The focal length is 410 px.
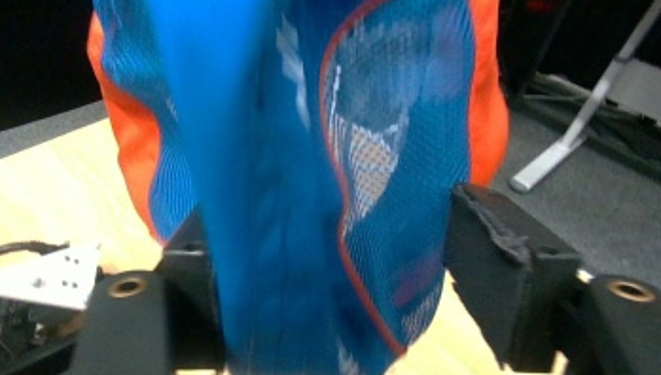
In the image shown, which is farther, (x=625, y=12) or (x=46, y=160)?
(x=625, y=12)

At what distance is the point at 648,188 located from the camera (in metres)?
1.557

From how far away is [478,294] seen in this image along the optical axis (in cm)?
8.7

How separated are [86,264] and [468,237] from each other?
300mm

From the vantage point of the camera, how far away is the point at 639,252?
4.356 ft

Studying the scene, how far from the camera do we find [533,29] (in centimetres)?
183.9

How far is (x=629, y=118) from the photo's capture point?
1860 millimetres

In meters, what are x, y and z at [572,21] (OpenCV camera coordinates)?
(1.059, -0.726, 1.865)

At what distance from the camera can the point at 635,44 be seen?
4.386 ft

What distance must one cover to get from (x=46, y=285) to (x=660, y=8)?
162.3cm

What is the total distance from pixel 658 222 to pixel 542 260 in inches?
68.14

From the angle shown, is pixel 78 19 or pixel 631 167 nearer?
pixel 78 19

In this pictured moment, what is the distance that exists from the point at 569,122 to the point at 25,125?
6.963 ft

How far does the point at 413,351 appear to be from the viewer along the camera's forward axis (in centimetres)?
39.8

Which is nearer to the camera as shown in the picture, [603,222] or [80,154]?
[80,154]

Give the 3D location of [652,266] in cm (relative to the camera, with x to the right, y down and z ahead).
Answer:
(97.5, 23.9, 129.2)

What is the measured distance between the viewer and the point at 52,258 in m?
0.278

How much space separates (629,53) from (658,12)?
134 mm

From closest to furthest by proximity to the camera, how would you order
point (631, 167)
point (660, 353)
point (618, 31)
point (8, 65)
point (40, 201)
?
point (660, 353) → point (40, 201) → point (8, 65) → point (631, 167) → point (618, 31)

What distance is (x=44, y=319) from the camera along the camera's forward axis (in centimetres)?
28.2

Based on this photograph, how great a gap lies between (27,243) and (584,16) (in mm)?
2160

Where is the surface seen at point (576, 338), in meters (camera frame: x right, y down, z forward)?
(0.040, 0.025, 0.069)

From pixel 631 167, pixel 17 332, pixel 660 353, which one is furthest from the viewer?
pixel 631 167
